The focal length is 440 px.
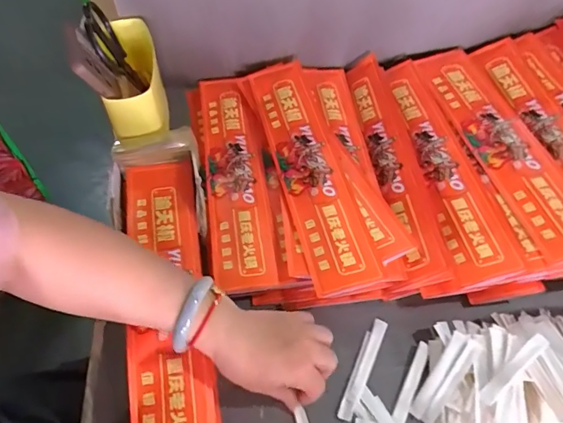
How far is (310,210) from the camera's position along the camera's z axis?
501 millimetres

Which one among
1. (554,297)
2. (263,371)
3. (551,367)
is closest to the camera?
(263,371)

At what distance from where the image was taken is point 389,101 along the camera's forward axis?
1.994 feet

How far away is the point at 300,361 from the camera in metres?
0.389

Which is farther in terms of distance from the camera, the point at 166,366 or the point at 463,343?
the point at 463,343

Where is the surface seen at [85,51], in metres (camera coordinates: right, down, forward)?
(-0.216, -0.177, 0.475)

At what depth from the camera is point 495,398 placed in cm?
41.4

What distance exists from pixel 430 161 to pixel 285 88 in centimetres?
20.9

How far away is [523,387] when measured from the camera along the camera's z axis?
425 mm

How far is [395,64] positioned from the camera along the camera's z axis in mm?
653

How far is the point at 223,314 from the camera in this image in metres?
0.387

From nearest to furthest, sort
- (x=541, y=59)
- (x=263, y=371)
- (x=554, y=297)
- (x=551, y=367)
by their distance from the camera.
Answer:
(x=263, y=371)
(x=551, y=367)
(x=554, y=297)
(x=541, y=59)

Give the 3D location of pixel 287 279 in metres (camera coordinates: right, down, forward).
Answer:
(0.006, 0.072, 0.474)

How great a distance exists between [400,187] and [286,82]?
21.1 centimetres

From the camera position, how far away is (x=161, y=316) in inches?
14.49

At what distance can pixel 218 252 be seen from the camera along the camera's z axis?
0.495 m

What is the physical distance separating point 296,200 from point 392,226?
0.110 m

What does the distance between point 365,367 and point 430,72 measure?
0.414 m

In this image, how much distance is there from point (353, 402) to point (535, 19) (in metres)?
0.558

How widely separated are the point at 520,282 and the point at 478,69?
309 millimetres

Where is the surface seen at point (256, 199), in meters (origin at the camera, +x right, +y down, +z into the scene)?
(-0.031, -0.015, 0.531)
